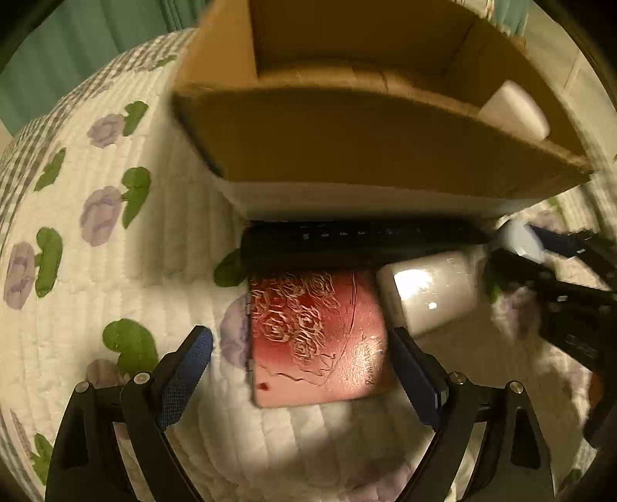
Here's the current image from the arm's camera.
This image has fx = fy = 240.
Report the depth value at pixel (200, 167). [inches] 5.4
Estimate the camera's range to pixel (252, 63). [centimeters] 13.3
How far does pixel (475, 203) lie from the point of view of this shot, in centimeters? 9.0
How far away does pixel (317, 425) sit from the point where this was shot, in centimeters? 9.0
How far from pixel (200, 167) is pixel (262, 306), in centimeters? 9.8
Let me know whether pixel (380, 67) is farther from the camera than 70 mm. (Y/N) Y
